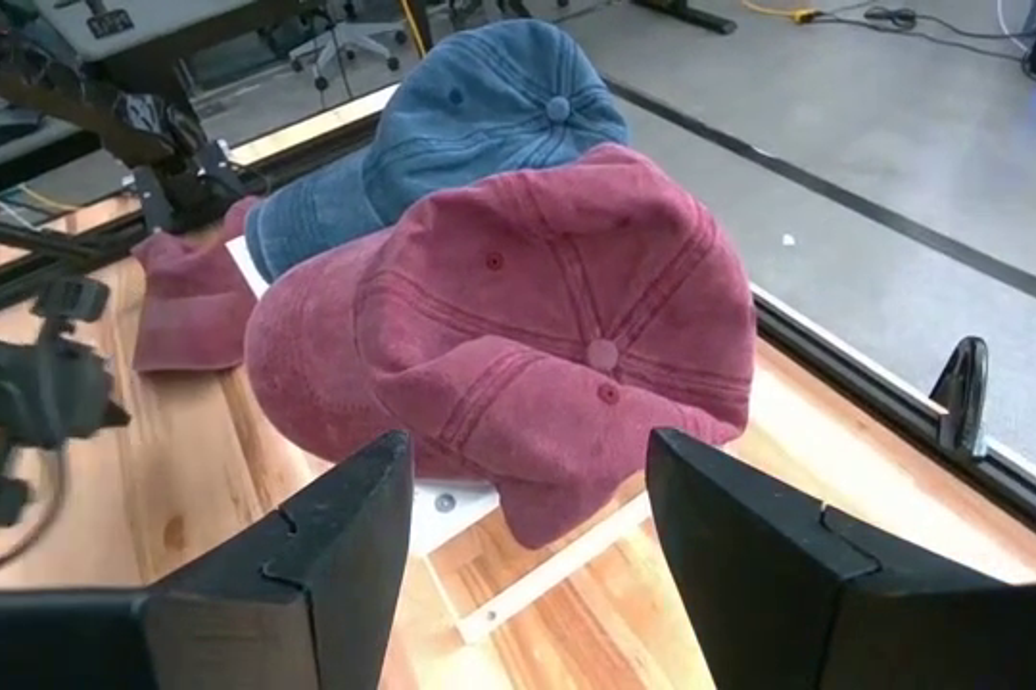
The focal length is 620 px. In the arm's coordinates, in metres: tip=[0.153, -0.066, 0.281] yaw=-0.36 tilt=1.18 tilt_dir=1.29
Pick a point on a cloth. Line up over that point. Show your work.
Cloth: at (526, 326)
Going straight down, the gripper lands: below the picture
Offset right in the picture ≈ -0.011 m
Offset up in the picture ≈ 0.162 m
Picture right, in the arm's axes = (cos(yaw), sin(yaw)) = (cos(-0.36), sin(-0.36)) = (0.936, -0.352)
Picture up, in the arm's axes = (-sin(yaw), cos(yaw)) = (0.352, 0.936)
Move = offset right × picture right + offset up × picture up = -0.011 × (0.936, -0.352) + 0.162 × (0.352, 0.936) = (0.047, 0.156) m
New position = tip + move = (0.153, -0.066) + (0.047, 0.156) = (0.200, 0.090) m
Length of the move = √(0.047² + 0.156²) = 0.163 m
Lined up already (within 0.02 m)? 0.163 ≥ 0.02, so no
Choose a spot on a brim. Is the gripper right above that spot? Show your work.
Brim: at (317, 213)
Going straight down, the gripper lands: below the picture
Offset right in the picture ≈ -0.134 m
Offset up in the picture ≈ 0.274 m
Picture right, in the arm's axes = (cos(yaw), sin(yaw)) = (cos(-0.36), sin(-0.36)) = (0.936, -0.352)
Picture up, in the arm's axes = (-sin(yaw), cos(yaw)) = (0.352, 0.936)
Move = offset right × picture right + offset up × picture up = -0.134 × (0.936, -0.352) + 0.274 × (0.352, 0.936) = (-0.029, 0.304) m
New position = tip + move = (0.153, -0.066) + (-0.029, 0.304) = (0.124, 0.238) m
Length of the move = √((-0.029)² + 0.304²) = 0.305 m
Lined up (within 0.02 m)? 0.305 ≥ 0.02, so no
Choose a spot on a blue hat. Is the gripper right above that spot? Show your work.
Blue hat: at (499, 108)
Going straight down, the gripper lands: below the picture
Offset right in the picture ≈ -0.013 m
Offset up in the picture ≈ 0.325 m
Picture right, in the arm's axes = (cos(yaw), sin(yaw)) = (cos(-0.36), sin(-0.36)) = (0.936, -0.352)
Picture up, in the arm's axes = (-sin(yaw), cos(yaw)) = (0.352, 0.936)
Move = offset right × picture right + offset up × picture up = -0.013 × (0.936, -0.352) + 0.325 × (0.352, 0.936) = (0.102, 0.309) m
New position = tip + move = (0.153, -0.066) + (0.102, 0.309) = (0.255, 0.243) m
Length of the move = √(0.102² + 0.309²) = 0.325 m
Lined up (within 0.02 m)? 0.325 ≥ 0.02, so no
